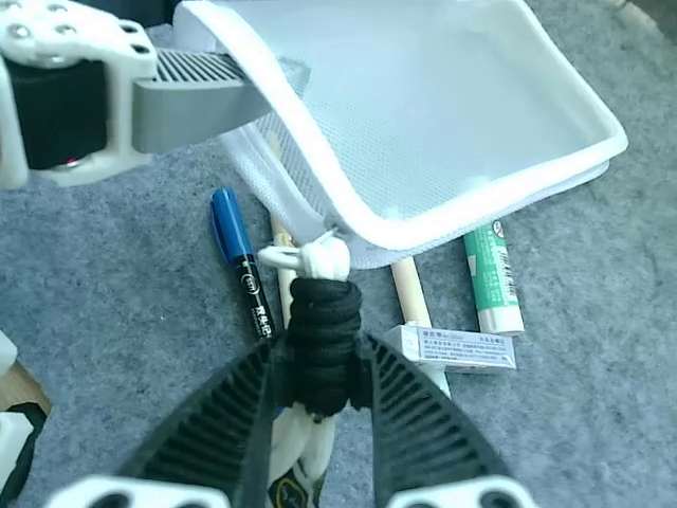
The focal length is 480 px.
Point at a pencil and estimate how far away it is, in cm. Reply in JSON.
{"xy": [409, 292], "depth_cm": 23.1}
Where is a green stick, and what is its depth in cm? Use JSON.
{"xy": [491, 275], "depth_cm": 22.9}
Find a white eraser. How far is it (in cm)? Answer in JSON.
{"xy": [455, 348], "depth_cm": 21.0}
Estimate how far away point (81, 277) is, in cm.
23.7
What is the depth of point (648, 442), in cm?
22.5
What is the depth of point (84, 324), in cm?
22.9
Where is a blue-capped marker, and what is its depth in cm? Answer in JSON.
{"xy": [240, 265], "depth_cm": 23.5}
